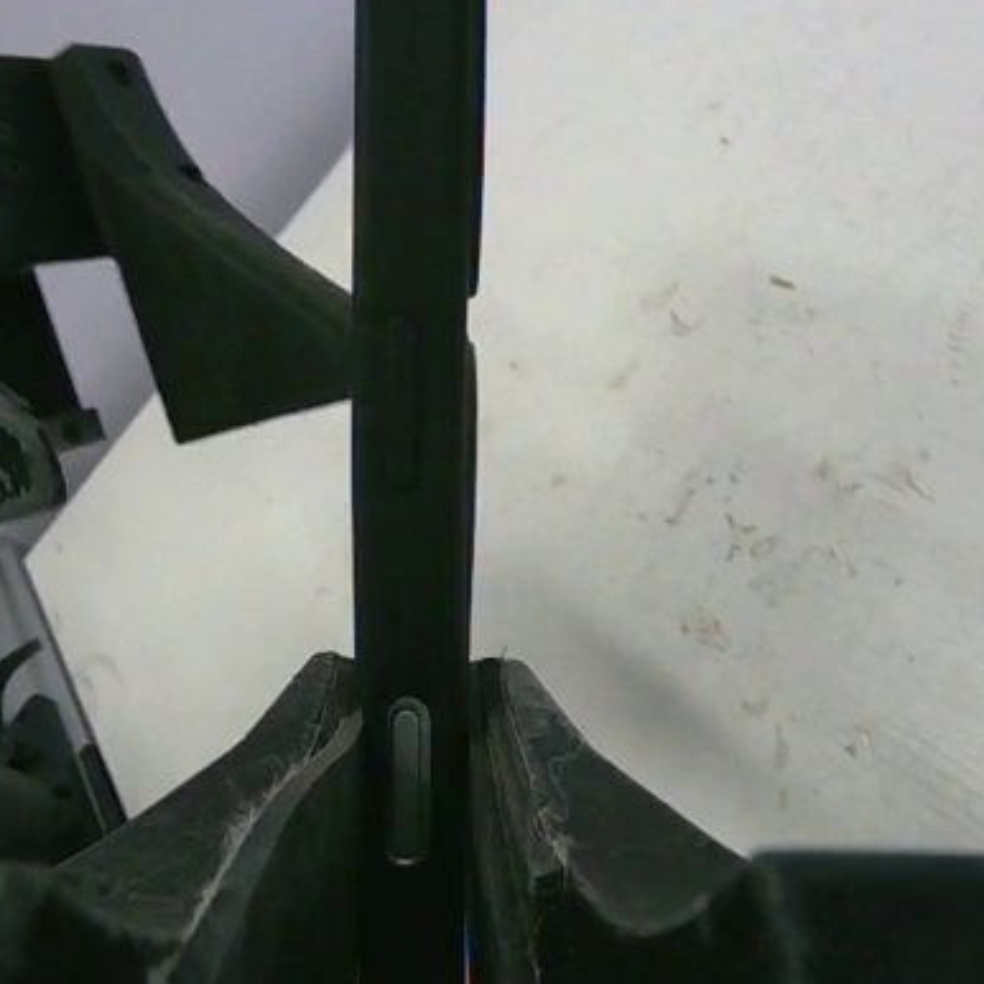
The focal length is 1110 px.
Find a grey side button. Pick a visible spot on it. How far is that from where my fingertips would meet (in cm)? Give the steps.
Where the fingertips would meet: at (415, 677), depth ≈ 14.9 cm
Grey side button: at (404, 720), depth ≈ 11.7 cm
Ahead = object depth - fingertip depth = 11.7 - 14.9 = -3.2 cm
Right of the fingertips ≈ -0.1 cm
Down from the fingertips ≈ 0.1 cm
Distance = √(ahead² + right² + down²) = √((-3.2)² + (-0.1)² + 0.1²) = 3.2 cm
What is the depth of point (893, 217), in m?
0.387
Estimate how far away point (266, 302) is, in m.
0.252
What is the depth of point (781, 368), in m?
0.388
